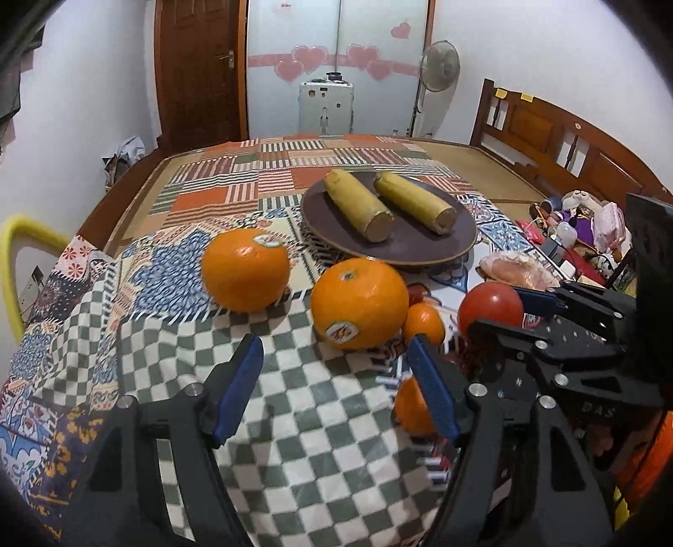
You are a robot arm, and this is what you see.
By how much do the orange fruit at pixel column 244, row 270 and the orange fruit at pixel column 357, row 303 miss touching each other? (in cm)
3 cm
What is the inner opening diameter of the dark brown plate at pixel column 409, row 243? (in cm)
18 cm
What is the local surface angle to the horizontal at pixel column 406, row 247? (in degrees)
5 deg
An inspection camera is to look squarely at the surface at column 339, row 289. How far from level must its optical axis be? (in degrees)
66 deg
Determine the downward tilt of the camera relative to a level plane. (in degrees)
43 deg
